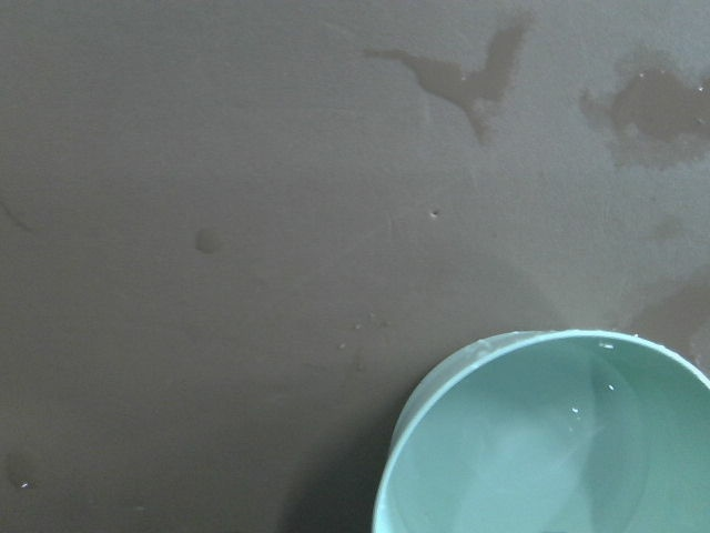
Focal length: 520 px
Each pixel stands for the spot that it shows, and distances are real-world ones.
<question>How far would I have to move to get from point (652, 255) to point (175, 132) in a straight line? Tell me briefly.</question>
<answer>0.180 metres</answer>
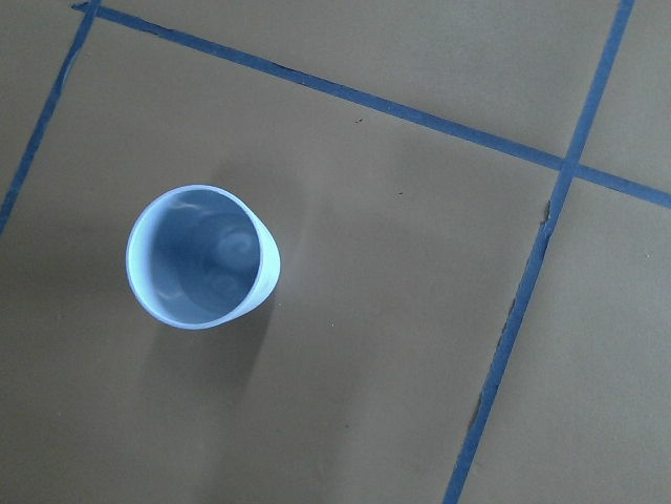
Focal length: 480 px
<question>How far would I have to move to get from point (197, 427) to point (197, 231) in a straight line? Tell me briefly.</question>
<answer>0.147 metres</answer>
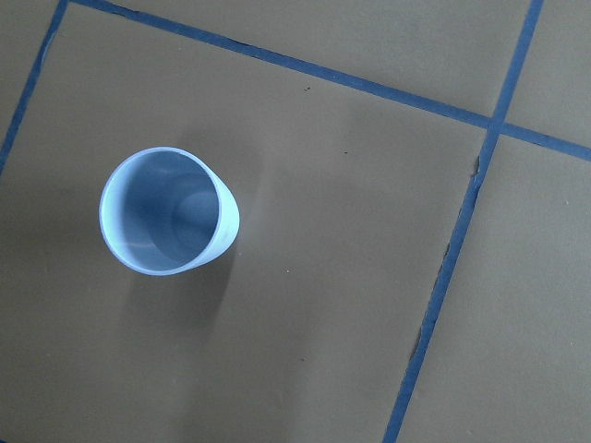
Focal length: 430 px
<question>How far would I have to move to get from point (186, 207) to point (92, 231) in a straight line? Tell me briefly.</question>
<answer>0.090 metres</answer>
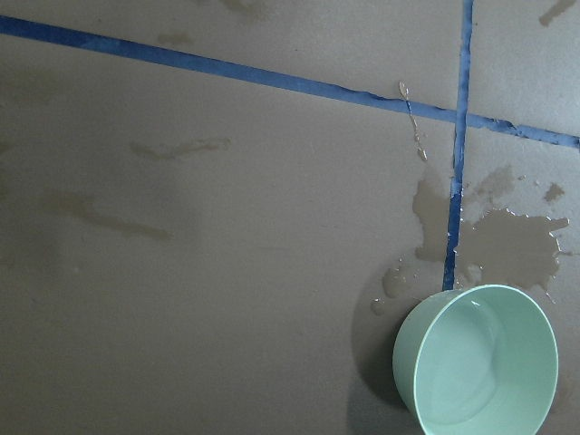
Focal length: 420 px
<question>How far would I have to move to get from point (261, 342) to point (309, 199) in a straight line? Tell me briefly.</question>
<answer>0.100 metres</answer>
